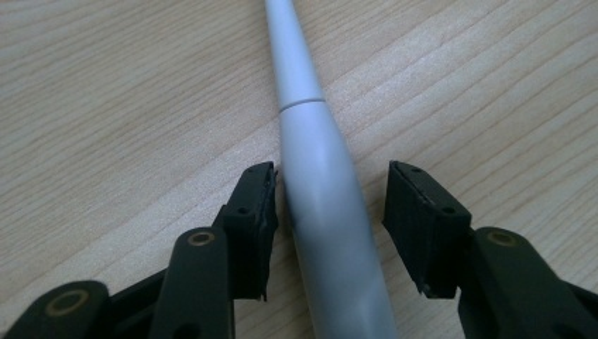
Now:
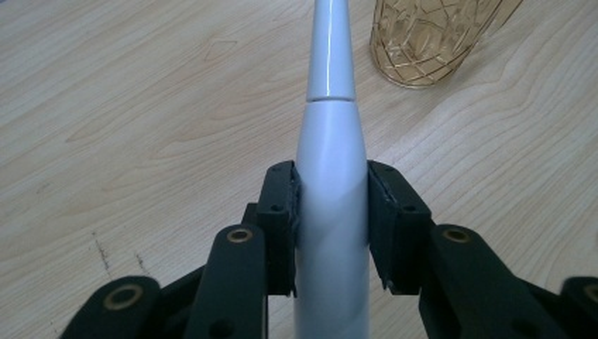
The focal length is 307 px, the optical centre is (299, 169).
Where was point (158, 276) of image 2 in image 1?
[4, 216]
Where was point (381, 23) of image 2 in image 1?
out of view
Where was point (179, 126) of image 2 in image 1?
out of view
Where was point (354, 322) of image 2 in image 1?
moved
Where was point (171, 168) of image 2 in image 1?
[26, 22]
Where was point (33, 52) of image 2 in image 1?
out of view
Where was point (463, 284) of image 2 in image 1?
on the gripper
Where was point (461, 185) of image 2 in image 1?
[560, 95]
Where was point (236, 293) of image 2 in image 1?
on the gripper
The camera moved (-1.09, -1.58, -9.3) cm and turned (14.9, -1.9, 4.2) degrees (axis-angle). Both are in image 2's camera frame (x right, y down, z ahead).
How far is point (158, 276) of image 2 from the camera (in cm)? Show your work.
Same point in image 1: (4, 216)
Lens distortion: small
With the camera's turn undone = (4, 216) rotated by (-14.9, 1.9, -4.2) degrees = (6, 323)
Disparity in x = 6 - 158 = -152 px
Pixels from centre = 6 - 299 = -293 px
Depth = (focal length · move right - pixels from centre · move ahead) / disparity = (307 · (-1.09) - (-293) · (-9.3)) / (-152) = (-334.63 - 2724.9) / (-152) = -3059.53 / (-152) = 20.1 cm
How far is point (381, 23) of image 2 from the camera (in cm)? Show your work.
Same point in image 1: out of view, so can't triangulate
Depth by eye ≈ 20.7 cm
